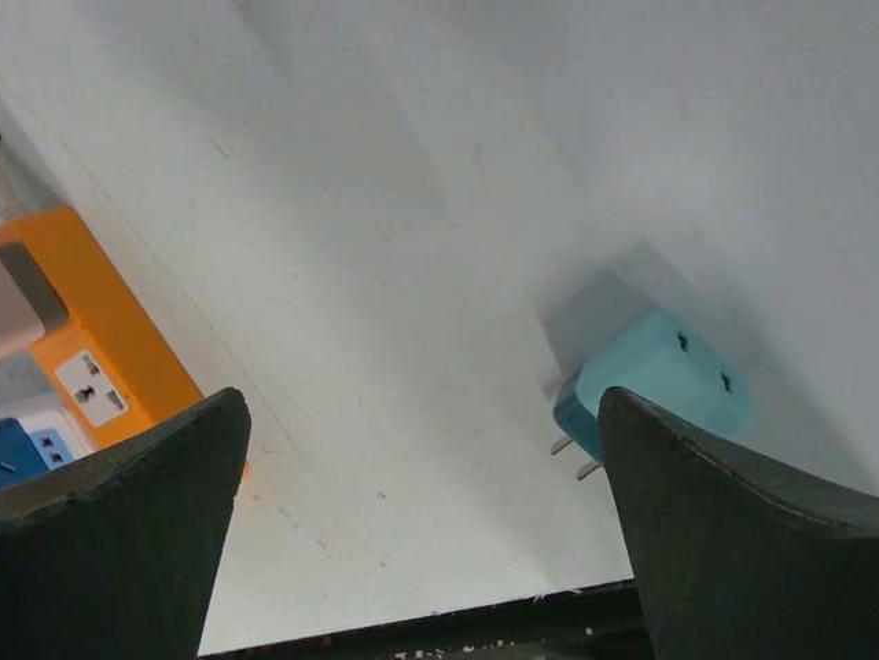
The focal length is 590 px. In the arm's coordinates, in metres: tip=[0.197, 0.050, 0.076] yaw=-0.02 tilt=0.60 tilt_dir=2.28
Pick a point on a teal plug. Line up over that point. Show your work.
Teal plug: pixel (655, 360)
Spot straight below the gripper: (507, 299)
Gap right in the image ~ 0.052 m
Gap up in the image ~ -0.001 m
Image right, in the arm's axes = (cos(yaw), sin(yaw)) = (cos(-0.02), sin(-0.02)) = (1.000, -0.020)
Image up, in the arm's axes = (-sin(yaw), cos(yaw)) = (0.020, 1.000)
Move = gap right * image right + gap up * image up = 0.052 * (1.000, -0.020) + (-0.001) * (0.020, 1.000) = (0.052, -0.002) m
Target = tip + move = (0.197, 0.050) + (0.052, -0.002) = (0.249, 0.048) m
Length of the move = sqrt(0.052**2 + (-0.002)**2) = 0.052 m
Lined up before moving (within 0.02 m)? 0.052 >= 0.02, so no
